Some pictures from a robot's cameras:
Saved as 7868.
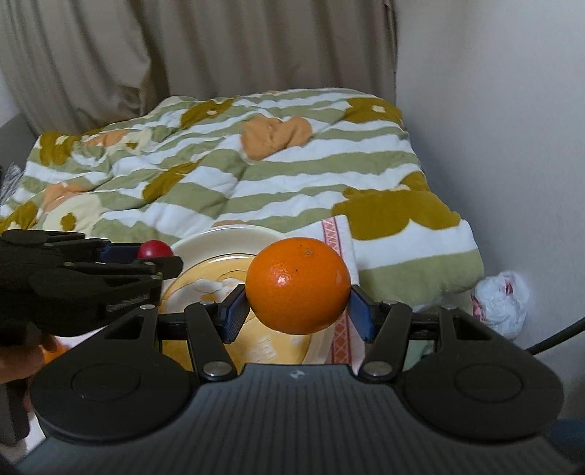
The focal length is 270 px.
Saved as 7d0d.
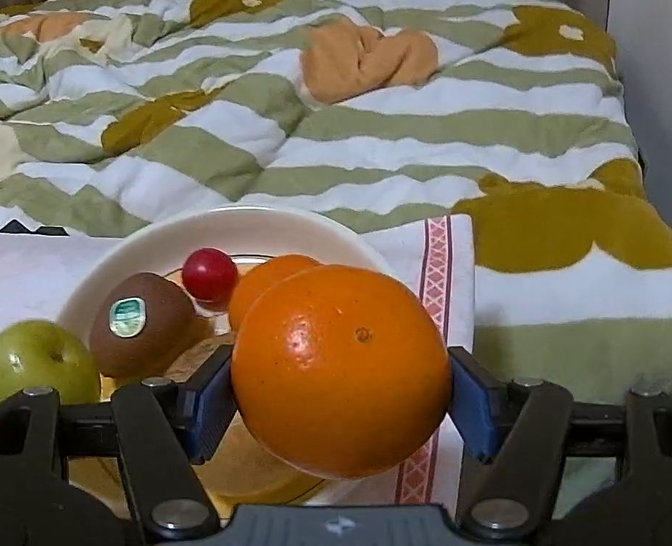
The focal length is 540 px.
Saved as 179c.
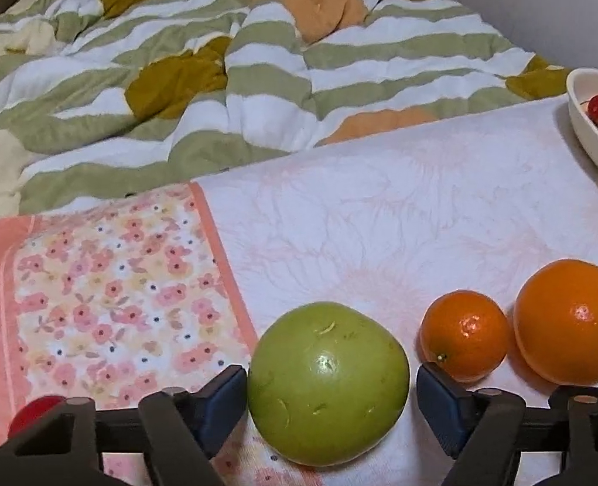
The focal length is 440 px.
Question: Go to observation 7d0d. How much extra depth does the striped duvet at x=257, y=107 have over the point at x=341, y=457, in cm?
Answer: 61

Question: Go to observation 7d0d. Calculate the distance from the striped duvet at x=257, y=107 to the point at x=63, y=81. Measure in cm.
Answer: 45

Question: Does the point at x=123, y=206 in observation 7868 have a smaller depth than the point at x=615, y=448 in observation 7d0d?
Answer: Nope.

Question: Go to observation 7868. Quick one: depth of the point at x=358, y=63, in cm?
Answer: 109

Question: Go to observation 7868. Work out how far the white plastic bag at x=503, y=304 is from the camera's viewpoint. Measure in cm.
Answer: 46

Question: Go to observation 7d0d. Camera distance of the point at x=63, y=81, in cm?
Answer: 88

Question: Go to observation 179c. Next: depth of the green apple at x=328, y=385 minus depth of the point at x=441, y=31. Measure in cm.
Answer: -65

